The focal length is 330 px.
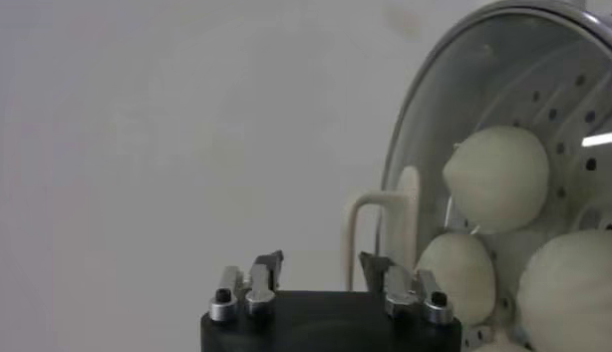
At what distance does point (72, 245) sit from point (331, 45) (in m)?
0.51

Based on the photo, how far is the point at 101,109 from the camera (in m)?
0.51

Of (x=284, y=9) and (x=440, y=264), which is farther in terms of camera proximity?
(x=284, y=9)

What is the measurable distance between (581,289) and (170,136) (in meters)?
0.51

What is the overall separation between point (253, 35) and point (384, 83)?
0.22 metres

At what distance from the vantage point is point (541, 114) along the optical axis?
22.1cm

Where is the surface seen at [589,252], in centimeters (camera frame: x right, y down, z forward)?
(12.8, 3.4, 14.4)

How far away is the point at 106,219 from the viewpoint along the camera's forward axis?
51.0 centimetres

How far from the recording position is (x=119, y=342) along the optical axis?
50.2 cm

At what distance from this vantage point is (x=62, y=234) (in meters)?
0.51

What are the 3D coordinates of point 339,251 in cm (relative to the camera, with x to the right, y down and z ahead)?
(5.3, 11.9, 51.3)

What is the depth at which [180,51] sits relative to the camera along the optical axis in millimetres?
511

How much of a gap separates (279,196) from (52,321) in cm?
40.0

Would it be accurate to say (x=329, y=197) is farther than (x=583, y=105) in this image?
Yes

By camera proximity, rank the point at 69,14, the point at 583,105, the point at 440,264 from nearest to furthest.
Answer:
1. the point at 583,105
2. the point at 440,264
3. the point at 69,14

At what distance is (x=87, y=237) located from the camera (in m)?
0.51

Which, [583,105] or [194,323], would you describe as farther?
[194,323]

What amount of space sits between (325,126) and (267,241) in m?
0.20

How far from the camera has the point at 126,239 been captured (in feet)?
1.67

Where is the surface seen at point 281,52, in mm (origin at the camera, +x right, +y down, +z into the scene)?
(-38, -193, 514)

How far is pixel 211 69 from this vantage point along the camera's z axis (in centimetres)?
51.4

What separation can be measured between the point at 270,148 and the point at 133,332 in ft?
1.17

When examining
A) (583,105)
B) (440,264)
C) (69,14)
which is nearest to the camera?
(583,105)
